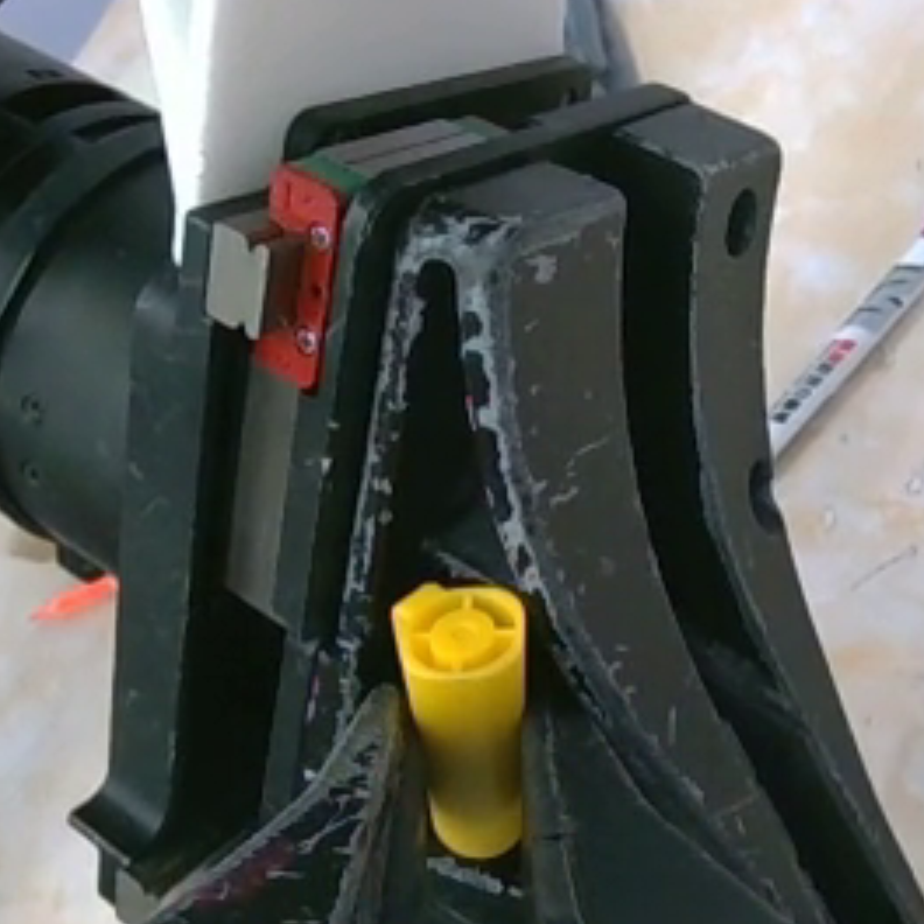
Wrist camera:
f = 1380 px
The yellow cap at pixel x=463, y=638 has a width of 10 mm.
